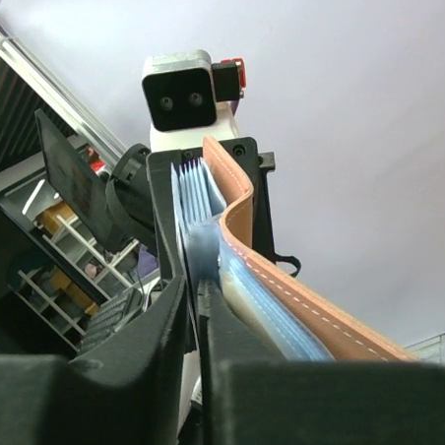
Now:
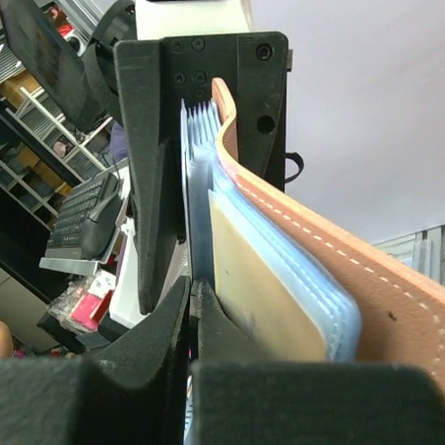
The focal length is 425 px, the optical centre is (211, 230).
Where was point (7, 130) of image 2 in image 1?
[42, 255]
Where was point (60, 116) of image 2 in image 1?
[92, 240]
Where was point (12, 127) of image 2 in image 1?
[47, 252]
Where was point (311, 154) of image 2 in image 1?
[324, 262]
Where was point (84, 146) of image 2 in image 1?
[113, 266]
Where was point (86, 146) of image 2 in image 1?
[115, 266]
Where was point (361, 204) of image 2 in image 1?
[380, 308]
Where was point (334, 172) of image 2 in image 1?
[348, 278]
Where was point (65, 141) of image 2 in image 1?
[96, 263]
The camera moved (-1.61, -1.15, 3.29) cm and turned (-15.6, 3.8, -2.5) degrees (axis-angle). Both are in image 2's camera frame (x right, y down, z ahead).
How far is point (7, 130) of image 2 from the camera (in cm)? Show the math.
Same point in image 1: (42, 255)
Lens distortion: small
Without the rotation = (42, 255) rotated by (15.6, -3.8, 2.5) degrees = (5, 128)
Shift in x = 5 - 7 = -2 px, too small to triangulate
Estimated depth: about 416.7 cm
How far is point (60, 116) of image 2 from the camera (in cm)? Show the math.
Same point in image 1: (92, 240)
Lens distortion: small
Without the rotation = (92, 240) rotated by (15.6, -3.8, 2.5) degrees = (59, 115)
Shift in x = 59 - 60 = -1 px, too small to triangulate
Estimated depth: about 404.9 cm
